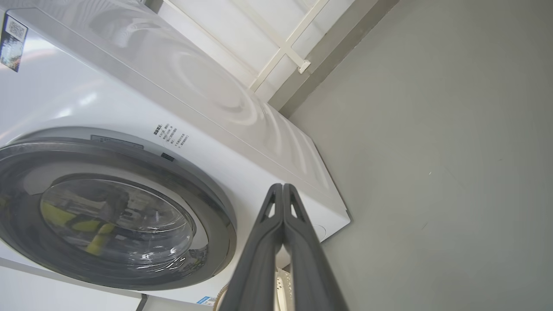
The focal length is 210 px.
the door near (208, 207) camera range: 0.355 metres
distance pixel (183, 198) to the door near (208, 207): 0.043 metres
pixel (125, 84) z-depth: 0.277 metres
